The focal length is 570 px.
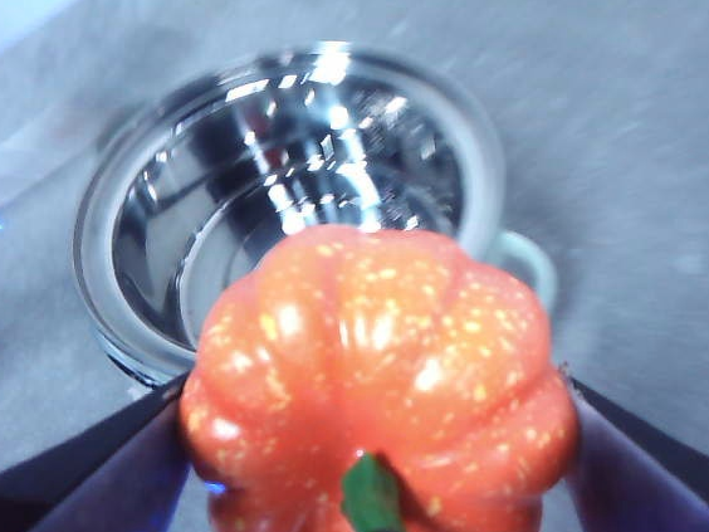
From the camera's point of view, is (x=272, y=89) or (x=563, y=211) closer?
(x=272, y=89)

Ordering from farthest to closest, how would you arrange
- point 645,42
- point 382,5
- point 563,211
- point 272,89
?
point 382,5 > point 645,42 > point 563,211 > point 272,89

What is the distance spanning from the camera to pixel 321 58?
36.3 centimetres

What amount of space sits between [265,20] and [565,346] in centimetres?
49.3

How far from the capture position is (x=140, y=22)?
69.0 cm

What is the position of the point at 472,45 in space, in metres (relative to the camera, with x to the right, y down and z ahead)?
(0.118, -0.220, 0.569)

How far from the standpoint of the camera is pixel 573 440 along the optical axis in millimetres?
95

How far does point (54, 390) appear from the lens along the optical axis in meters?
0.422

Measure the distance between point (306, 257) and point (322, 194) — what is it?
1.102ft

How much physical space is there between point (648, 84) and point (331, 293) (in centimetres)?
51.0

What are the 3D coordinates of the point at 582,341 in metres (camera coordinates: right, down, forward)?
(0.154, 0.051, 0.377)

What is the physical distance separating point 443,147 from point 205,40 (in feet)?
1.367

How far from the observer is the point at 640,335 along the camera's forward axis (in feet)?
1.221

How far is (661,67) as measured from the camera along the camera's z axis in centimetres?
50.9

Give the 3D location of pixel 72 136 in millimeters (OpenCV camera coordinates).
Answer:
(-282, -130, 585)

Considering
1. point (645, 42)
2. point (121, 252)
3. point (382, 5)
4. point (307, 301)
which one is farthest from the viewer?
point (382, 5)

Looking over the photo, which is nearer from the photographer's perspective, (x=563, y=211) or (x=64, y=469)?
(x=64, y=469)

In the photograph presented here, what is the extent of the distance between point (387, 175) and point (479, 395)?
0.327m

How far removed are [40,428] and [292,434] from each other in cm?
38.8

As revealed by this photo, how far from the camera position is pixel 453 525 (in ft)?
0.244

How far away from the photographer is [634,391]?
35.2 cm

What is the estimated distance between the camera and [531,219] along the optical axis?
440 millimetres
